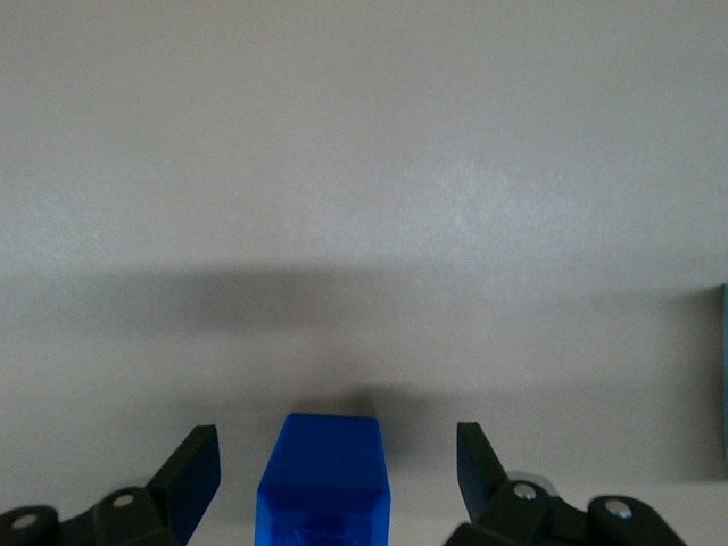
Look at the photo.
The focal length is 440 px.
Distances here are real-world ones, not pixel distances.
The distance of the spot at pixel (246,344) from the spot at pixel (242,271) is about 36 mm.
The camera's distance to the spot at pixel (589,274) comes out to 216 mm.
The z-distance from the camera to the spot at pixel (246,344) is 215 mm.
